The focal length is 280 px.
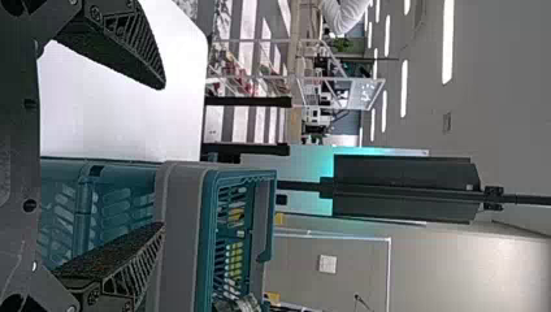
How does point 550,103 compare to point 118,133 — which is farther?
point 550,103

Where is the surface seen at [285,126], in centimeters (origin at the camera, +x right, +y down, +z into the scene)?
(19.1, -55.9, 560.3)

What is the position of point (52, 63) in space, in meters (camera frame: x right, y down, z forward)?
(-0.286, -0.118, 0.357)

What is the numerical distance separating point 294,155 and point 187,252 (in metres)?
2.050

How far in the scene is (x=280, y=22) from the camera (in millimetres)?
5154

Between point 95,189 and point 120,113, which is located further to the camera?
point 120,113

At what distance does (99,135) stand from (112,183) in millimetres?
194

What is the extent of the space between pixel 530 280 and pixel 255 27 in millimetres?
3736

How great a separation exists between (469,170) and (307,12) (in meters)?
5.873

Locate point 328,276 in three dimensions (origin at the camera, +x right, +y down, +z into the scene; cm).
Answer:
(39.9, 92.4, 213.4)

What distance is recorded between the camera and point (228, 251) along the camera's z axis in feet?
1.825

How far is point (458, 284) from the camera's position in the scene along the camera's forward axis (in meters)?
1.948

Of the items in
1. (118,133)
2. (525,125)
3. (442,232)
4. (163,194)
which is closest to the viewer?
(163,194)

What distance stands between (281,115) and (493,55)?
11.417 feet

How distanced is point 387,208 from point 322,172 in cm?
81.4

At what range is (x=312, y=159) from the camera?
226.4 cm

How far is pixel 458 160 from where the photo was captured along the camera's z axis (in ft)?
4.747

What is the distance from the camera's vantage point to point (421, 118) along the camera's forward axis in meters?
4.576

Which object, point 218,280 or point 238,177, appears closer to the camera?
point 238,177

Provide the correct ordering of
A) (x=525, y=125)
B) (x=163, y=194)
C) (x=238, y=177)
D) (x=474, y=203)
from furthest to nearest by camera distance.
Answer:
(x=525, y=125) → (x=474, y=203) → (x=238, y=177) → (x=163, y=194)

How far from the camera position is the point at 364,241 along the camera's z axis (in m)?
2.103

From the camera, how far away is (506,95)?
2646 mm

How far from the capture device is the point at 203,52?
762 mm
